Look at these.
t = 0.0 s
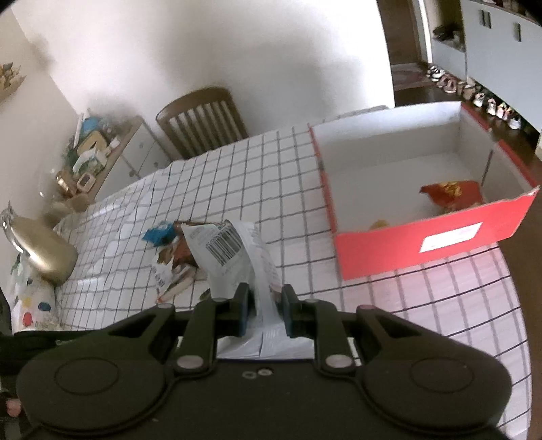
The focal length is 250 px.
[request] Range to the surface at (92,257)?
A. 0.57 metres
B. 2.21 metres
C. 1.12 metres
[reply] A
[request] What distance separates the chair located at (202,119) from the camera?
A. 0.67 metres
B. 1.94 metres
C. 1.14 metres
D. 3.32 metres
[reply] C
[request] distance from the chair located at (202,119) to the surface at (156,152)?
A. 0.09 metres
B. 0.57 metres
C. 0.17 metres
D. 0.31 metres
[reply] D
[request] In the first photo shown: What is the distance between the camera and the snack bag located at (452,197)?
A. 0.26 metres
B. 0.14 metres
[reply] A
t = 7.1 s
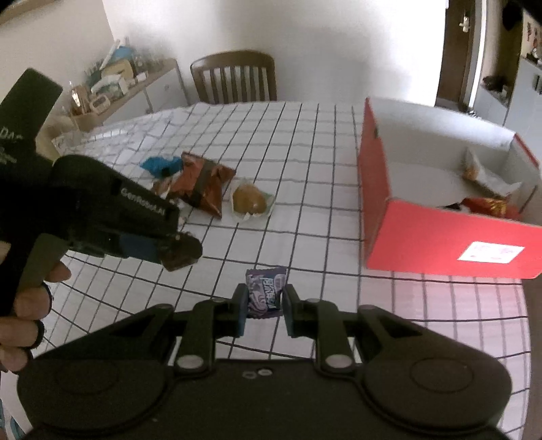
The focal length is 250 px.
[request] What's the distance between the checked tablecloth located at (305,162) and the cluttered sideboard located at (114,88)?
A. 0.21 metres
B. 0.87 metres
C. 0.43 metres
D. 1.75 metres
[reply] B
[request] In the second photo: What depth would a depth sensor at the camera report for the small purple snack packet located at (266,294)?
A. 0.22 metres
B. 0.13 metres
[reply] B
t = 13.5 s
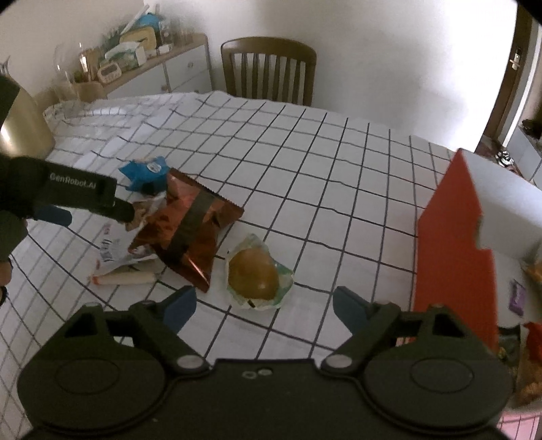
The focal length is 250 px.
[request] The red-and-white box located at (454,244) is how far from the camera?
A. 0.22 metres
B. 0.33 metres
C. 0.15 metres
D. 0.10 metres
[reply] C
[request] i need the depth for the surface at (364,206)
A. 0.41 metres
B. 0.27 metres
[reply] B
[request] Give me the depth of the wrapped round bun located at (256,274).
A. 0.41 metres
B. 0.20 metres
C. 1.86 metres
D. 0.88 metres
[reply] B
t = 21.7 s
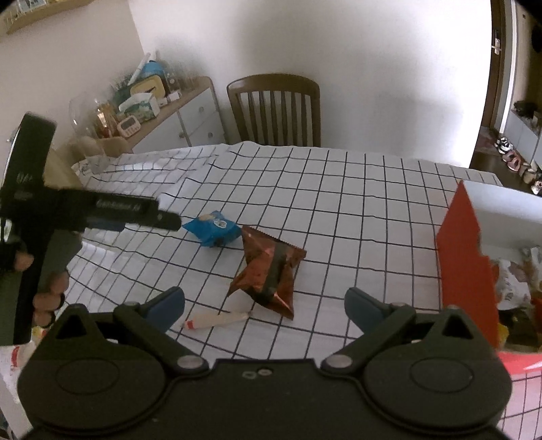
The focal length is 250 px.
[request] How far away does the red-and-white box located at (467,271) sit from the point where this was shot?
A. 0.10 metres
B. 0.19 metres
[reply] B
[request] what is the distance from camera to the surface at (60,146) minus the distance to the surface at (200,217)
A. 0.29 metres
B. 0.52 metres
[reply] A
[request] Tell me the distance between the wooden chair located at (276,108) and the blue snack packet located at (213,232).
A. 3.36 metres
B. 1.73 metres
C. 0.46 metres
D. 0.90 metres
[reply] D
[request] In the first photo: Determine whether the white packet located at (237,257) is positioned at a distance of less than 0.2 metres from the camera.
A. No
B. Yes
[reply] B
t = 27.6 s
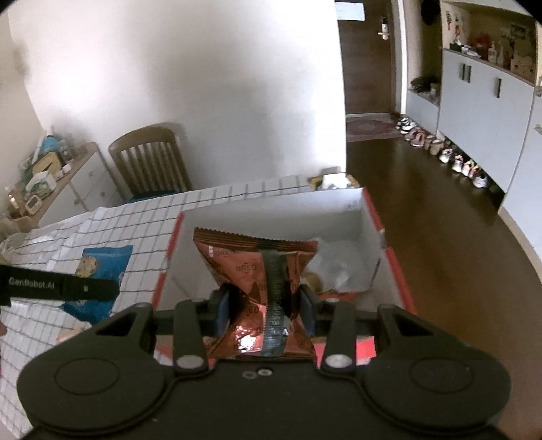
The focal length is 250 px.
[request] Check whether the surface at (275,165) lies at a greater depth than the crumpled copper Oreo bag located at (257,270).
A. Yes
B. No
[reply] A
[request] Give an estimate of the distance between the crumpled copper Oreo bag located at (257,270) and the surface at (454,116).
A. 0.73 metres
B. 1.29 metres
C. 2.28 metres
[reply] C
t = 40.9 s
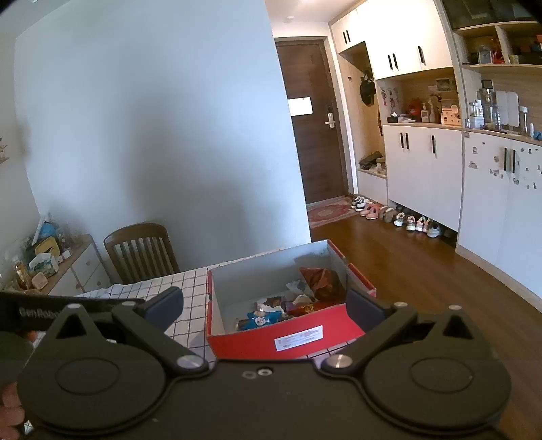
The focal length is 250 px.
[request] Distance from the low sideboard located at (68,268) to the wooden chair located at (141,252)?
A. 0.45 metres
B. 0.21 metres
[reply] A
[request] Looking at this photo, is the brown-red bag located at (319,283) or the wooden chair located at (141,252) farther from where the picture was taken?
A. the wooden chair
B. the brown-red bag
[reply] A
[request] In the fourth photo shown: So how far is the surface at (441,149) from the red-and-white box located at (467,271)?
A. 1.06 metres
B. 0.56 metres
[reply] A
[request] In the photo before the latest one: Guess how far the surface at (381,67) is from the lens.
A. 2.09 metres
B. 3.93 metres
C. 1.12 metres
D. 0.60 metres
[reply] A
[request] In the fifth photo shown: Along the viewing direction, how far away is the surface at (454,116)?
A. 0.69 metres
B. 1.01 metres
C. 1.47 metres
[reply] C
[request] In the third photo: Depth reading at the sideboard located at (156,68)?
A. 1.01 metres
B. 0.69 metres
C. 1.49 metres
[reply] B
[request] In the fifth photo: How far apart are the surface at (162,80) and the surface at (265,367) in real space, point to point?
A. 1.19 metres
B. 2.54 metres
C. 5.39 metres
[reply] A
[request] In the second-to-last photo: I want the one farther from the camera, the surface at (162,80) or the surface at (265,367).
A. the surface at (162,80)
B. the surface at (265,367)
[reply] A
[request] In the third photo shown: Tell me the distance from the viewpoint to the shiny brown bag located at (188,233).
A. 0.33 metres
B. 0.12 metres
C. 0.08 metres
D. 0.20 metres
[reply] D
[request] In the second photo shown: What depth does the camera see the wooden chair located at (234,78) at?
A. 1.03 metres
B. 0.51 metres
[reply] A
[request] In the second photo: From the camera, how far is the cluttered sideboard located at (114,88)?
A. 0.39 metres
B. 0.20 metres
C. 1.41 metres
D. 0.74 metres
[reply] D
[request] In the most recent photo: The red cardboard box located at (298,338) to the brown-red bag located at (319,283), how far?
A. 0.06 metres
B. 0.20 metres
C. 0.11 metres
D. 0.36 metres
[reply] C
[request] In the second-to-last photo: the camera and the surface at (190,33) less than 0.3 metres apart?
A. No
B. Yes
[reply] A
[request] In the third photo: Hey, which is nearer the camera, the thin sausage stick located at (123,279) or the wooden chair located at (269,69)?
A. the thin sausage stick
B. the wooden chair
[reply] A
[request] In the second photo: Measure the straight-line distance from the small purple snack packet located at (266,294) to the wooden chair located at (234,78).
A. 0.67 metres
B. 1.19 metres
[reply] B
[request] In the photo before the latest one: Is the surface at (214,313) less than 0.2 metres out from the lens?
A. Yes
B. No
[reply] A
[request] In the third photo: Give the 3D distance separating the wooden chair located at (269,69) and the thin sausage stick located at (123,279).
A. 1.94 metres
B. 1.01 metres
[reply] B
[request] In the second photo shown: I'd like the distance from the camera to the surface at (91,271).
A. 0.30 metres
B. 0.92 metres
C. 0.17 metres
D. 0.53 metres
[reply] A
